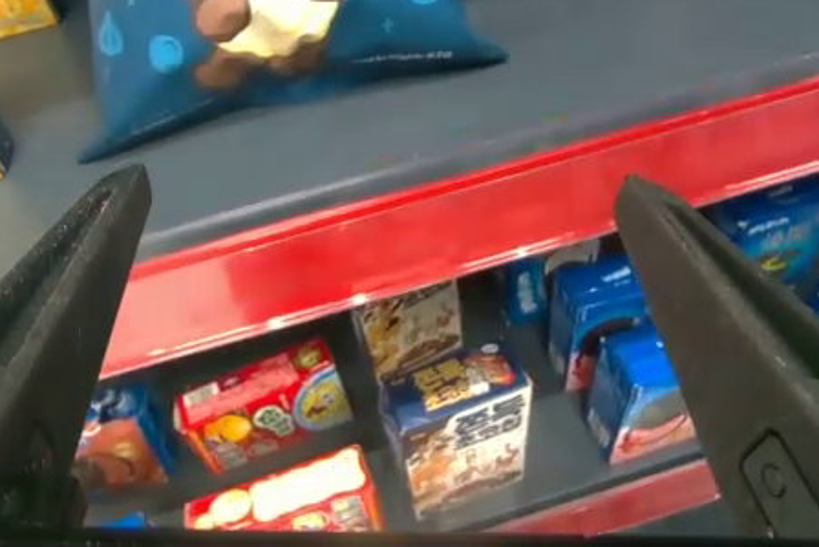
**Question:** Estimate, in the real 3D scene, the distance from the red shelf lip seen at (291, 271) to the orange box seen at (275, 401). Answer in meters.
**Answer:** 0.355 meters

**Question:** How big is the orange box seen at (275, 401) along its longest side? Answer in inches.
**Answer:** 6.0 inches

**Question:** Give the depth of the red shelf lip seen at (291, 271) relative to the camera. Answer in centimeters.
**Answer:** 24.6 centimeters

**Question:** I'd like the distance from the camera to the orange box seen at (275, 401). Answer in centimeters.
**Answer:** 56.7 centimeters

